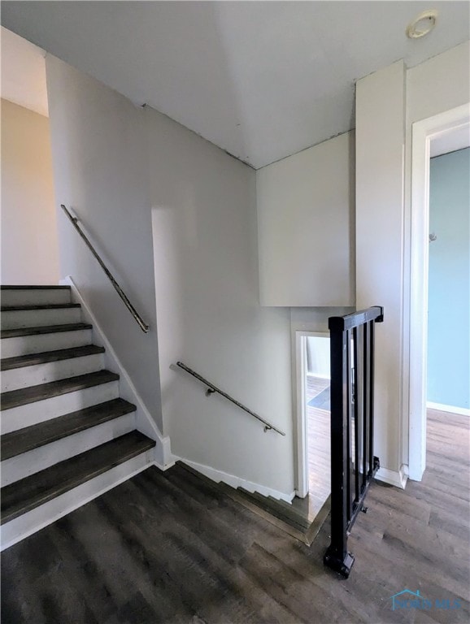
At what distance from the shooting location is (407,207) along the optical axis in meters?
1.31

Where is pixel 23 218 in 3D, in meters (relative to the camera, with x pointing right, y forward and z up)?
(-2.63, 3.13, 1.16)

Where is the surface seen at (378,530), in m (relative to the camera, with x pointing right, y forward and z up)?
(0.63, 1.10, -0.96)

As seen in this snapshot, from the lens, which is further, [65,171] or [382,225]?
[65,171]

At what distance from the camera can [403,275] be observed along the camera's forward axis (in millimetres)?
1321

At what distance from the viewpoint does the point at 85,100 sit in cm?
206

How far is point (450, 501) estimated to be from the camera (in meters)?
1.24

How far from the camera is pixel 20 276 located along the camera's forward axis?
10.2 feet

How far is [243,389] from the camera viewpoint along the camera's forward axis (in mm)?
2363

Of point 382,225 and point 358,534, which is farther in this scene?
point 382,225

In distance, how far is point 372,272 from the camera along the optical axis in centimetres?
140

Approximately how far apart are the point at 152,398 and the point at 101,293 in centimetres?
101

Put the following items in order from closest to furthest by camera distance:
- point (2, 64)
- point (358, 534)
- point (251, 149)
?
point (358, 534) < point (251, 149) < point (2, 64)

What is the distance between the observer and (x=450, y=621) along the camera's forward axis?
80 centimetres

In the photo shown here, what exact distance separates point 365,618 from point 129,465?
136cm

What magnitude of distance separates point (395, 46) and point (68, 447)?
109 inches

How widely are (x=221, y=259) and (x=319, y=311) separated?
1051mm

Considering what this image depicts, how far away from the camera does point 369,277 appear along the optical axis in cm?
141

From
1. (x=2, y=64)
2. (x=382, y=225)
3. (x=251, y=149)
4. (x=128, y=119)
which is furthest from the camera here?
(x=2, y=64)

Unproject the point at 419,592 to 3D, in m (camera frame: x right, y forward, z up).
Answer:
(0.64, 0.87, -0.97)

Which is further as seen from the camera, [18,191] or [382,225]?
[18,191]

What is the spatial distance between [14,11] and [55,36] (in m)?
0.15

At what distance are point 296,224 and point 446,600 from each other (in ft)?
7.14
